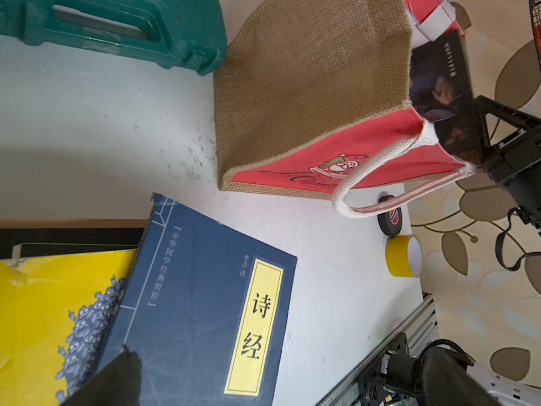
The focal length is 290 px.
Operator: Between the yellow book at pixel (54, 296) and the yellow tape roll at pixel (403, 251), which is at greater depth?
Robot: The yellow tape roll.
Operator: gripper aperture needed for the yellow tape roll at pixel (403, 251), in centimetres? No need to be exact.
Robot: Around 9 centimetres.
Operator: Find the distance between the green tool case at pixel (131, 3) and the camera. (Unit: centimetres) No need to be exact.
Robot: Around 28 centimetres.
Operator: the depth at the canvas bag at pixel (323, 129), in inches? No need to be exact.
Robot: Around 11 inches.
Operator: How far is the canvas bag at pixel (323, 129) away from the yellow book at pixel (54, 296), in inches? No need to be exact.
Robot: Around 9 inches.
